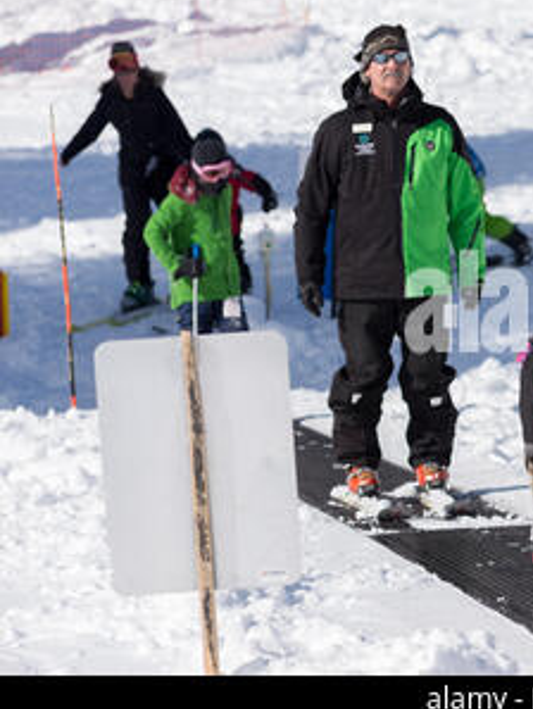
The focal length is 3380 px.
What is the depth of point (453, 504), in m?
15.742
